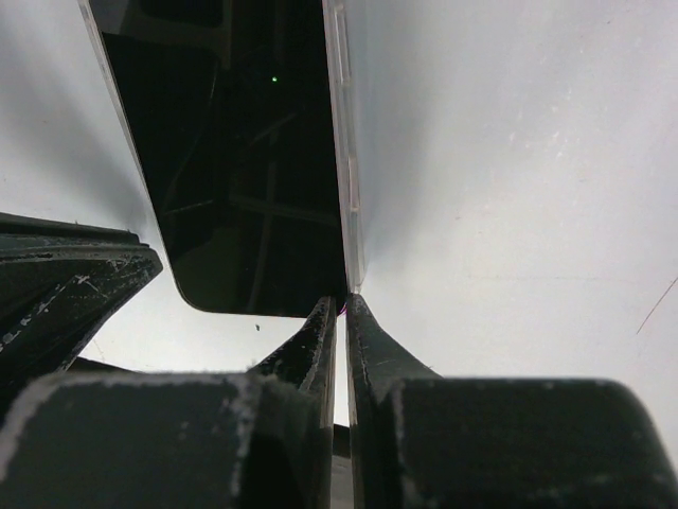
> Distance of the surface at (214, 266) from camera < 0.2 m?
Yes.
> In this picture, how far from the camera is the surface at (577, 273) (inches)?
5.8 in.
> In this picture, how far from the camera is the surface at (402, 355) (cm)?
9.1 cm.
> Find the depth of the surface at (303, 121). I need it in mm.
128 mm.
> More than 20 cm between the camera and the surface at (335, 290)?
No.
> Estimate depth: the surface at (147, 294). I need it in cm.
19.2 cm.
